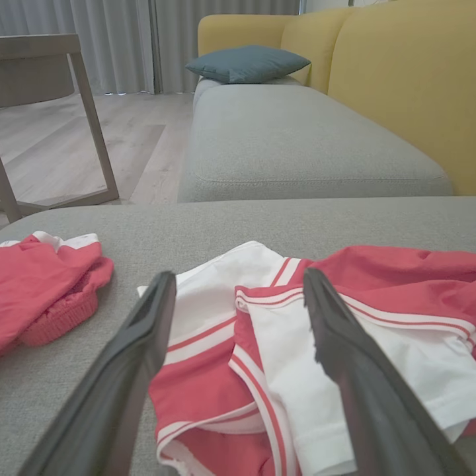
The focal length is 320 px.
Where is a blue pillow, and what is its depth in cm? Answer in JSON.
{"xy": [248, 65], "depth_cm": 152.5}
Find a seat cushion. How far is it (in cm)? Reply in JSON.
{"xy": [283, 144], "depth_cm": 69.5}
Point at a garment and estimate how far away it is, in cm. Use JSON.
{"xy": [13, 296], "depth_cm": 23.9}
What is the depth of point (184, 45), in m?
3.224
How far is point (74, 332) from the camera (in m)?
0.248
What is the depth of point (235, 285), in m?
0.249
